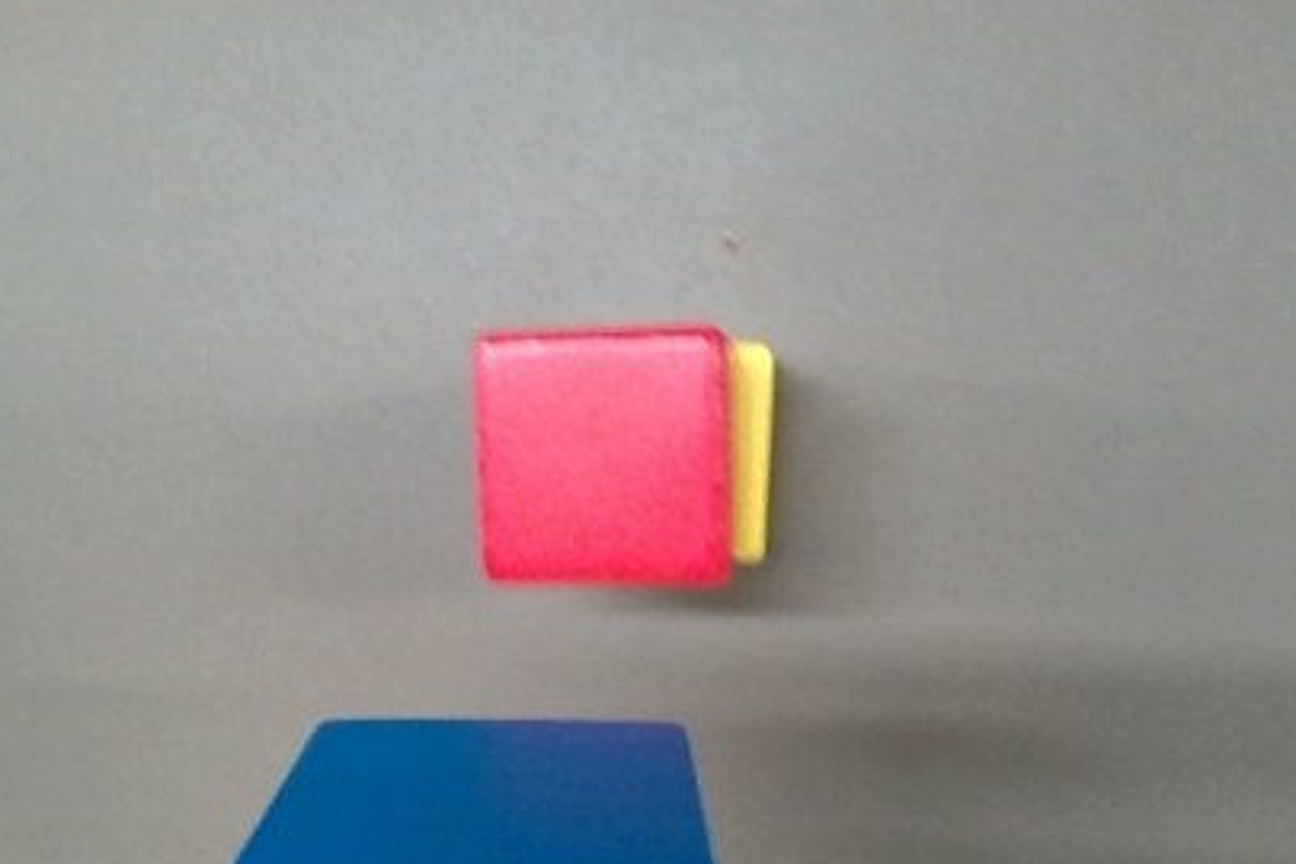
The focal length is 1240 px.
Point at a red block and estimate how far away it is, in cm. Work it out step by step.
Location: (596, 424)
Endpoints: (600, 331), (605, 581)
Apparent size = √((605 − 600)² + (581 − 331)²) = 250 px
Actual size ≈ 4.9 cm
Distance = focal length × actual size / apparent size = 1240 × 4.9 / 250 = 24.3 cm
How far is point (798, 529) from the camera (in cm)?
32.9
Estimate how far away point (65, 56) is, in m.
0.34
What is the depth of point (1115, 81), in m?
0.30
